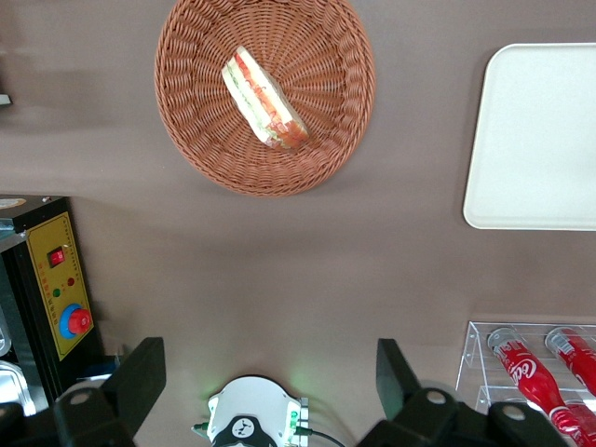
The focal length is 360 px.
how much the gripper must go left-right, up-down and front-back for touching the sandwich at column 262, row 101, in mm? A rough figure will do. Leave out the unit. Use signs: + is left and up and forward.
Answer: [33, 158, 305]
